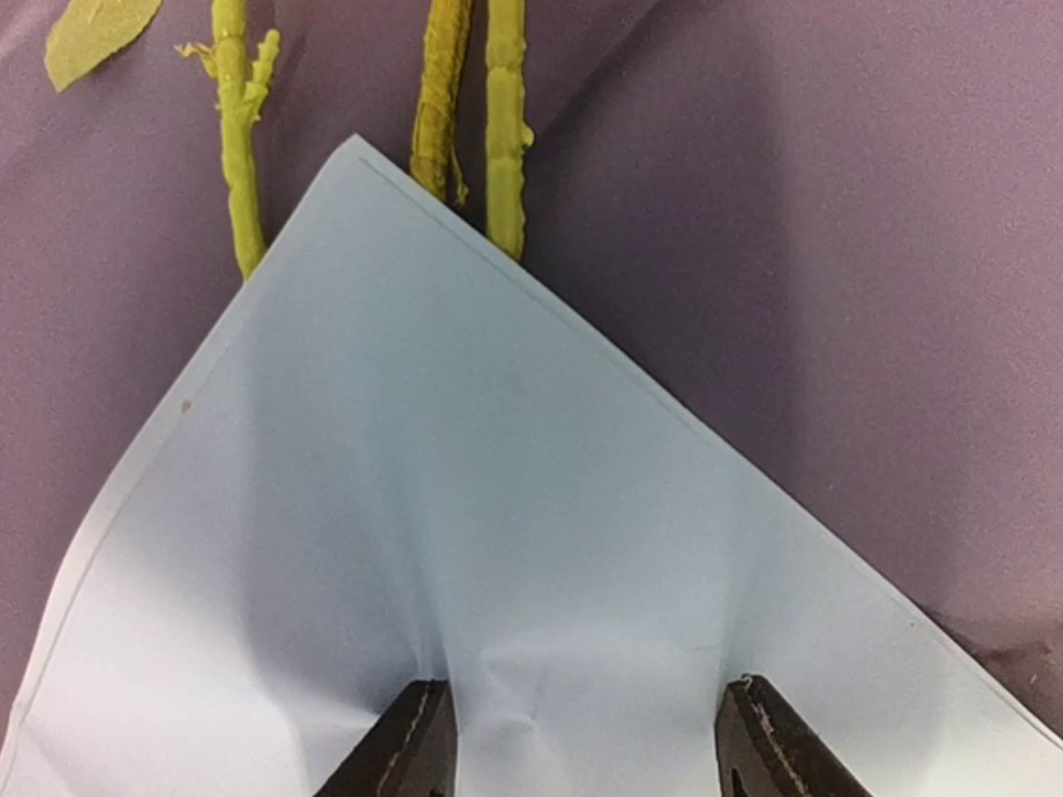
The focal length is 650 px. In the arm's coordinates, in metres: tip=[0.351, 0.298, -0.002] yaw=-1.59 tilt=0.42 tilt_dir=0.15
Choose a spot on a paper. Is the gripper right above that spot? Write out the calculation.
Paper: at (404, 473)
Going straight down, the gripper lands at: (599, 705)
Error right in the image: about -0.027 m
Error up in the image: about 0.038 m
Image right, in the arm's axes = (cos(yaw), sin(yaw)) = (cos(-1.59), sin(-1.59)) = (-0.019, -1.000)
Image up, in the arm's axes = (-sin(yaw), cos(yaw)) = (1.000, -0.019)
Move = error right * image right + error up * image up = -0.027 * (-0.019, -1.000) + 0.038 * (1.000, -0.019) = (0.039, 0.026) m
Goal = tip + move = (0.351, 0.298) + (0.039, 0.026) = (0.390, 0.324) m
Distance to move = sqrt(0.039^2 + 0.026^2) = 0.047 m
Lined up (within 0.02 m)? 0.047 >= 0.02, so no
